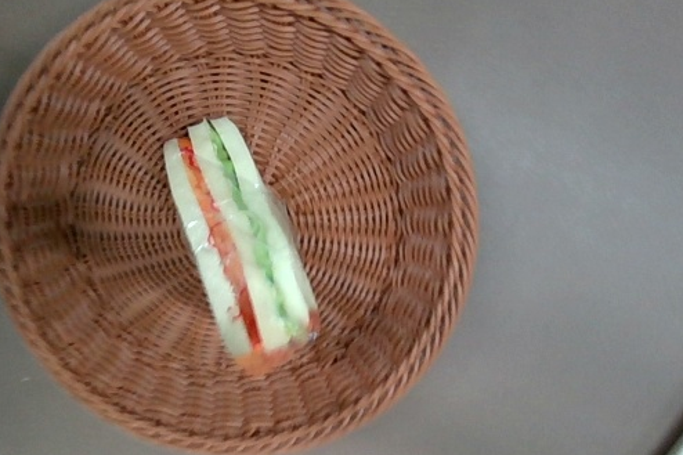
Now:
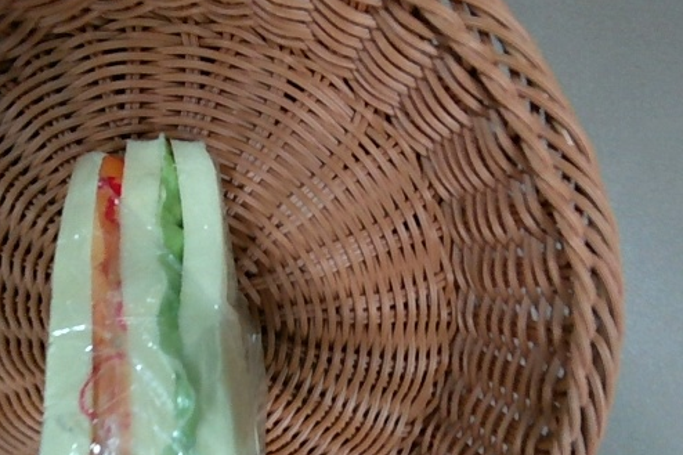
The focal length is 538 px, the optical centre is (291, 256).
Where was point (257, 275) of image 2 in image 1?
[275, 182]
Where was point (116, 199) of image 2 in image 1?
[193, 155]
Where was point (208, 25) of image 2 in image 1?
[209, 56]
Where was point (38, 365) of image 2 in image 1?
[166, 276]
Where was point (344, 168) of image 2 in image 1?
[305, 109]
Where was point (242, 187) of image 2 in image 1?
[253, 135]
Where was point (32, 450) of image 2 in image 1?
[175, 333]
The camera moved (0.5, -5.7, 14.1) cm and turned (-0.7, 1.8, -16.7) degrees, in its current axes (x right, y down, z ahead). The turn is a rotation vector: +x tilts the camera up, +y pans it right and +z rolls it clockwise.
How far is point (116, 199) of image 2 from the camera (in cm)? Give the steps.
Match in image 1: (193, 155)
Lens distortion: small
With the camera's turn undone = (193, 155) rotated by (0.7, -1.8, 16.7) degrees = (210, 121)
Shift in x = 210 − 116 = 94 px
Pixels from centre = 210 − 291 = -81 px
Depth = (focal length × move right − pixels from centre × move ahead) / shift = (538 × 0.5 − (-81) × 14.1) / 94 = (269 − (-1142.1)) / 94 = 1411.1 / 94 = 15.0 cm
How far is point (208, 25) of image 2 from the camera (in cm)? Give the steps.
Match in image 1: (209, 56)
Lens distortion: small
With the camera's turn undone = (209, 56) rotated by (0.7, -1.8, 16.7) degrees = (254, 30)
Shift in x = 254 − 208 = 46 px
Pixels from centre = 254 − 291 = -37 px
Depth = (focal length × move right − pixels from centre × move ahead) / shift = (538 × 0.5 − (-37) × 14.1) / 46 = (269 − (-521.7)) / 46 = 790.7 / 46 = 17.2 cm
